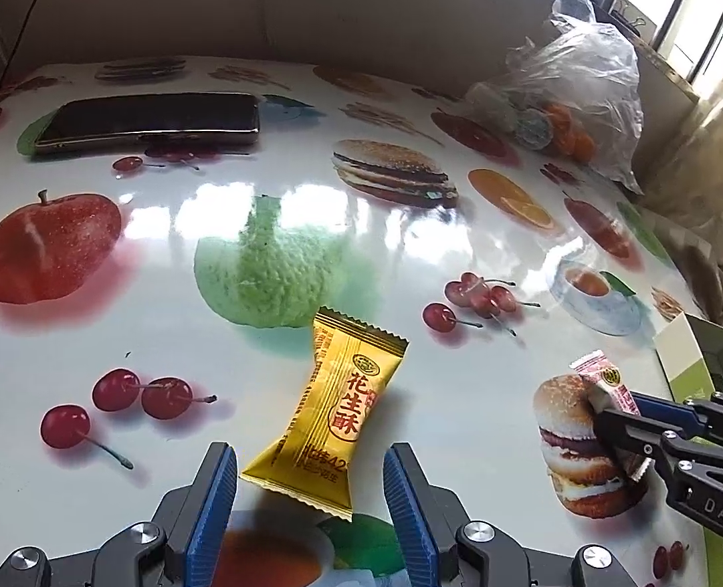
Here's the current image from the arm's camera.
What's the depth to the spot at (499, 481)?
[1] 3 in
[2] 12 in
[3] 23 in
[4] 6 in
[4] 6 in

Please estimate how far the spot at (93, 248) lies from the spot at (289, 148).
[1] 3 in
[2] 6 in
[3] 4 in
[2] 6 in

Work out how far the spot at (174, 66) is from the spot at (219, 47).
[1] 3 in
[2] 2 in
[1] 3 in

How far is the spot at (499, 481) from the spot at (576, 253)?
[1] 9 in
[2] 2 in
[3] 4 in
[1] 9 in

